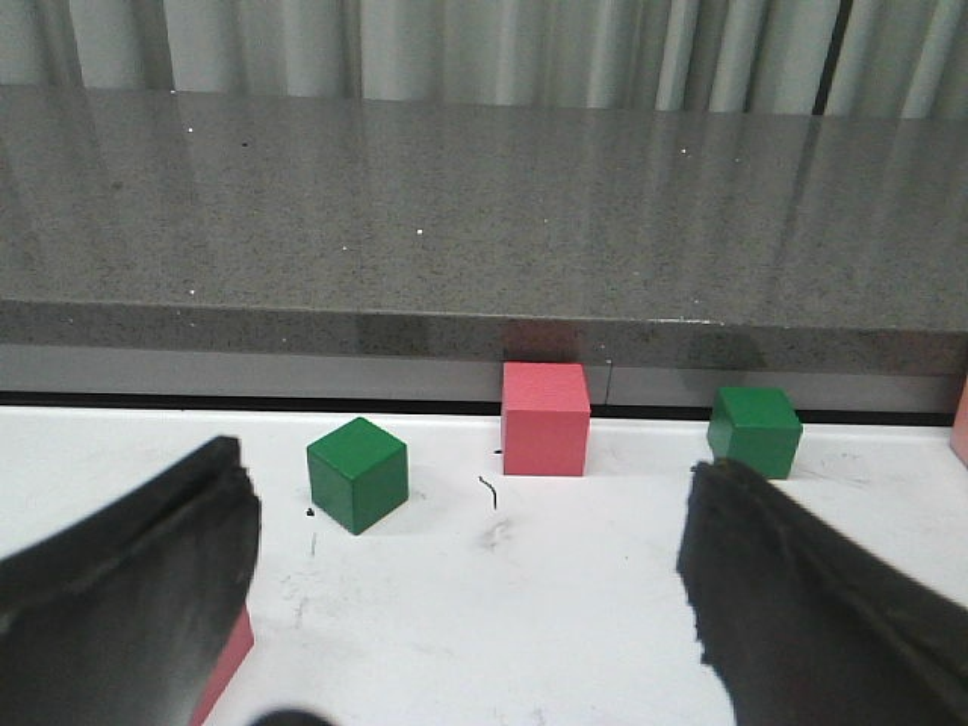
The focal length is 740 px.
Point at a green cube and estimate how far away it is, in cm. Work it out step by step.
Location: (357, 462)
Edges: (314, 502), (402, 443)
Size in the image = sqrt((402 - 314)^2 + (502 - 443)^2) = 106 px
Physical size ≈ 7.3 cm
Depth = focal length * physical size / size in the image = 740 * 7.3 / 106 = 51.0 cm
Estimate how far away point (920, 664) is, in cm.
6.6
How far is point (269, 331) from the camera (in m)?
0.561
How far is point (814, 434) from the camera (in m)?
0.589
